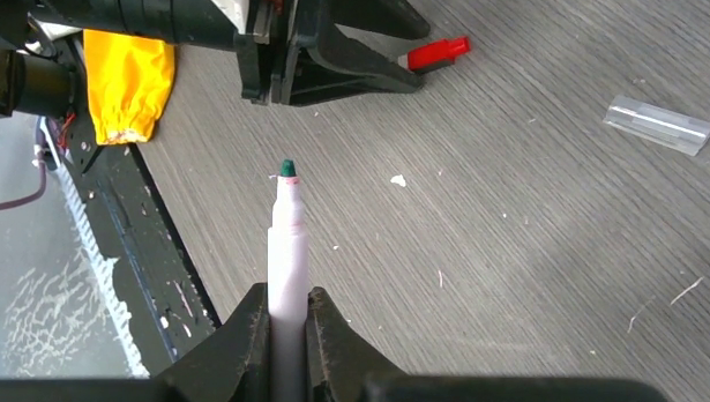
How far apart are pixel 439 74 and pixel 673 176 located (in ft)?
0.429

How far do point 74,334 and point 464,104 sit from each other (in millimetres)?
482

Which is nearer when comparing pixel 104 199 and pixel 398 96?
pixel 398 96

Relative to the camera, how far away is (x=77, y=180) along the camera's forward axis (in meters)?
0.533

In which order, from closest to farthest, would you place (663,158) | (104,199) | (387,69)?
(663,158)
(387,69)
(104,199)

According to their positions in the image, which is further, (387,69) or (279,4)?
(387,69)

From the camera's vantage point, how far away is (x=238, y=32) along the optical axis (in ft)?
0.708

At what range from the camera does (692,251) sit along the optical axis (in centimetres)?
23.4

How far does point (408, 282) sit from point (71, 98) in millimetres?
448

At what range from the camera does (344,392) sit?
7.2cm

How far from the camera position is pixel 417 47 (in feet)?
1.035

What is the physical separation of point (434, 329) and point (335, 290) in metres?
0.074

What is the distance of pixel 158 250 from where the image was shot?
447 millimetres

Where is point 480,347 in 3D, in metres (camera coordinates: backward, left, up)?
(-0.280, -0.069, -0.081)

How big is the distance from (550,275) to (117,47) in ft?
1.370

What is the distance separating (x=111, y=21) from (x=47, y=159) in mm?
433

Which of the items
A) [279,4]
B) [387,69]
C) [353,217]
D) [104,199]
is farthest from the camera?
[104,199]

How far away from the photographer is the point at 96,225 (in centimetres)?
50.7

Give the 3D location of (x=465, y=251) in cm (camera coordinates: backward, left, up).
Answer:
(-29.0, -6.2, -2.9)

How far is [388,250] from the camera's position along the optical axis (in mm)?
316

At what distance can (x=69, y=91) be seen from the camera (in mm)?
531

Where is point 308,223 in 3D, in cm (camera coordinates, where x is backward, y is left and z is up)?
(-35.3, 3.3, -1.6)

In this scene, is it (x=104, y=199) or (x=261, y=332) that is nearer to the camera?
(x=261, y=332)
